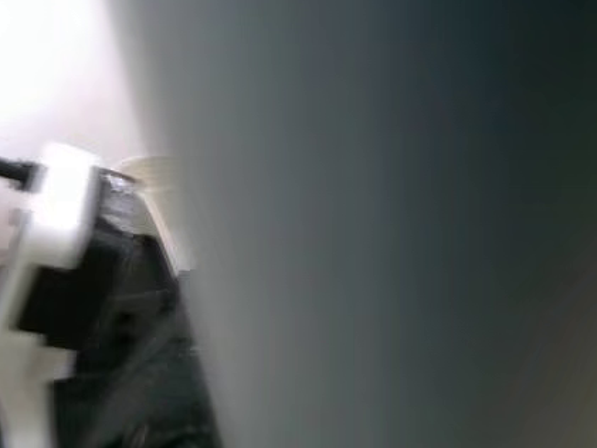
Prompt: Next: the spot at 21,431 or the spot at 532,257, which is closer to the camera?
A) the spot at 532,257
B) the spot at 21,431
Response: A) the spot at 532,257

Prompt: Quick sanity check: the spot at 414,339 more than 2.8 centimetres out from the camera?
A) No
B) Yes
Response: B) Yes

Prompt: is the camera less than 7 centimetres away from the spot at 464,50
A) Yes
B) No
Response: A) Yes

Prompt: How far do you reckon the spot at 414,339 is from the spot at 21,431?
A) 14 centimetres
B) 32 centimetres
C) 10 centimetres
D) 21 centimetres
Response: A) 14 centimetres

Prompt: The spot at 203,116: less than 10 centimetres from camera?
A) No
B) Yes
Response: B) Yes

